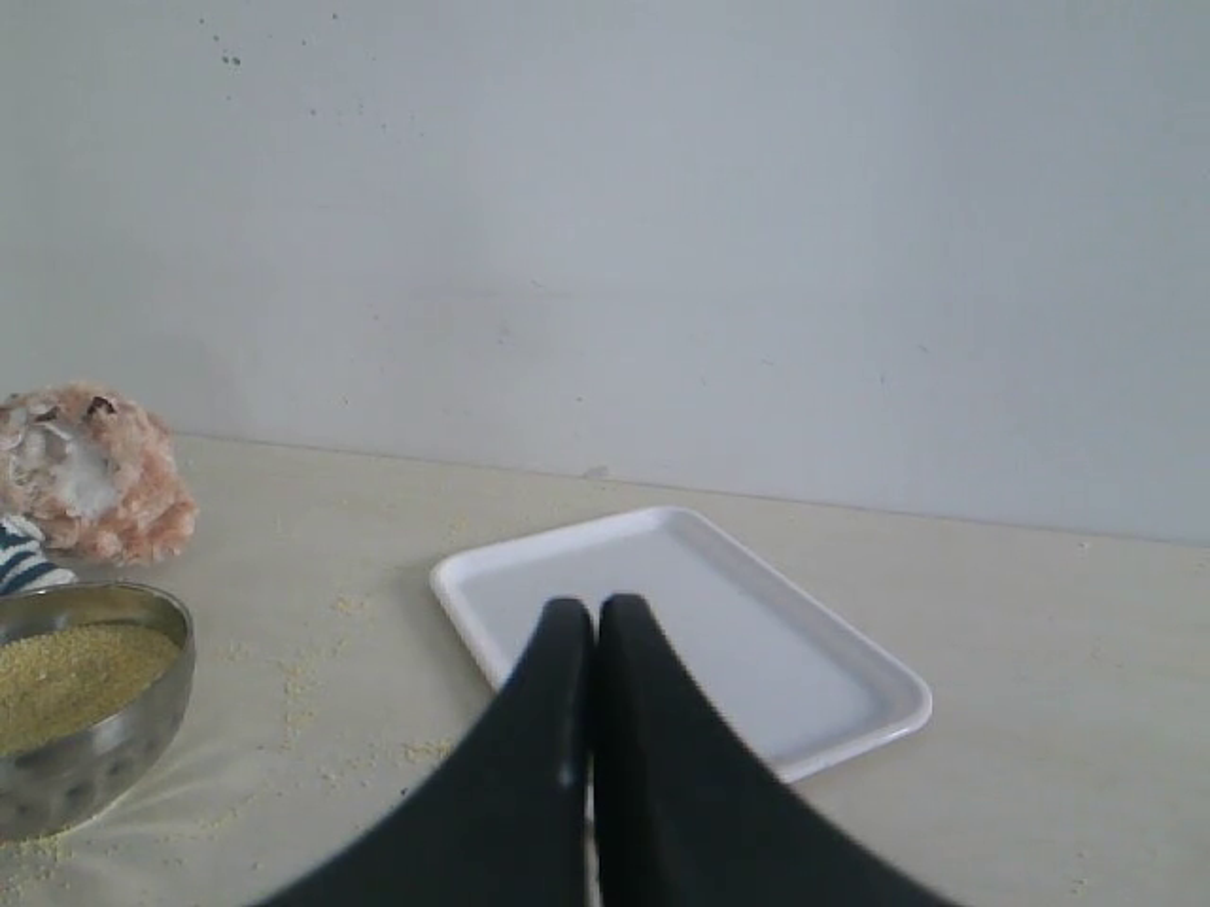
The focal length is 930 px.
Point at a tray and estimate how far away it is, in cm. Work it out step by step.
Location: (757, 632)
Edges: (457, 553), (930, 710)
Size in the image = √((930 − 457)² + (710 − 553)²) = 498 px
Real size ≈ 29.5 cm
Distance = focal length × real size / size in the image = 930 × 29.5 / 498 = 55.1 cm
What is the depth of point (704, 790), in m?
0.075
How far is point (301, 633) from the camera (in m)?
0.540
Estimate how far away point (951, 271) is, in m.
0.597
